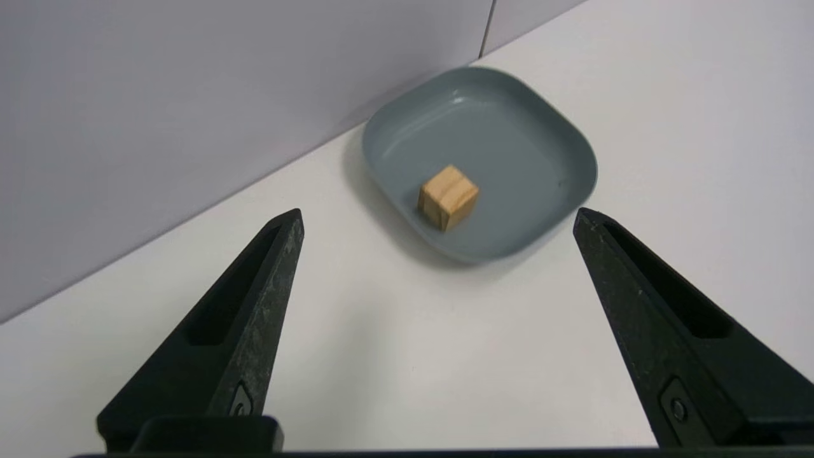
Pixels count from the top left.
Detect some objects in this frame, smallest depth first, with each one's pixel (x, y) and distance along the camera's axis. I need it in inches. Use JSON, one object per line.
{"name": "wooden cube", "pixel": [448, 197], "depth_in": 9.4}
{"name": "gray square tray", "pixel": [531, 168], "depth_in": 11.1}

